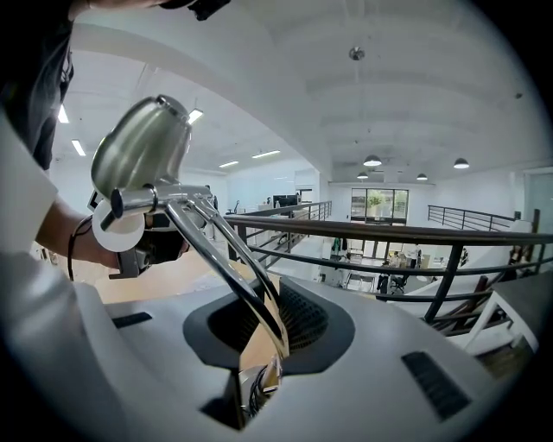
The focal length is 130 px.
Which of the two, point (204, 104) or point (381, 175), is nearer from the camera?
point (204, 104)

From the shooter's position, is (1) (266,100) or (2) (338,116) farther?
(2) (338,116)

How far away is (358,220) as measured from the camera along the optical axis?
7.018m

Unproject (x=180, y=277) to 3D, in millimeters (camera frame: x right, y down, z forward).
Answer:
(-557, 354, 630)

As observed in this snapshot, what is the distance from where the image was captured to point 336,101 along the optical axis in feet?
8.175

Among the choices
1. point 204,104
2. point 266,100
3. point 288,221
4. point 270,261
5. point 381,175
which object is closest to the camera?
point 288,221

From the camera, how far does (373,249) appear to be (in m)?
7.042

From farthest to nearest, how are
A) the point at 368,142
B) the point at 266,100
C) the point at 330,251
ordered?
the point at 330,251, the point at 368,142, the point at 266,100

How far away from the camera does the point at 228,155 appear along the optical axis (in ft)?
20.462

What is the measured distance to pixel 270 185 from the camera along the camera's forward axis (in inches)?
233.33

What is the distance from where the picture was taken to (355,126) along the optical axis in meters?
3.371

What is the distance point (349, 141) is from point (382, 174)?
2850 mm

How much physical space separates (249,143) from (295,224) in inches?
224.33

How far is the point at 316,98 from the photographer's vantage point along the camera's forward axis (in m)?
2.433

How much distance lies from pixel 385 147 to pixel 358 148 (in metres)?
1.280

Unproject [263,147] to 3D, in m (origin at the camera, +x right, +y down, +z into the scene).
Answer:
(-0.504, -3.225, 5.552)

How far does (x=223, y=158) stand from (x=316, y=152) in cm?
486.1

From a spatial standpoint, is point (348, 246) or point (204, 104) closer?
point (204, 104)

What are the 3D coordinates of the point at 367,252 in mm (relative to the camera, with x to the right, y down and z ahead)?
(5994, 2270, 7284)

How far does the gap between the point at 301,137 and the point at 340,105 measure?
1.758 meters

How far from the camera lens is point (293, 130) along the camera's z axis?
207.8cm

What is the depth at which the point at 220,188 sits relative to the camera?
6.614m

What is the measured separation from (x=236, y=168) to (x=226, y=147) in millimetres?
1239
